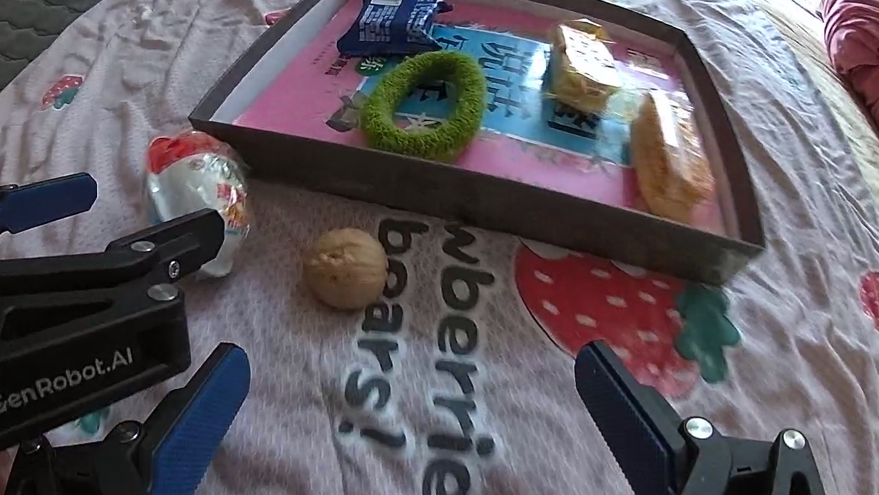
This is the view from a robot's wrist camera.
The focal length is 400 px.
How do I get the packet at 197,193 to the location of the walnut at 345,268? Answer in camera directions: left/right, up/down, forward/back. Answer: Right: 5.9 cm, down: 2.9 cm, forward: 1.0 cm.
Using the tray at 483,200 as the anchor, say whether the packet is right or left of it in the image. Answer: Left.
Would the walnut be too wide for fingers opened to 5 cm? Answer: No.
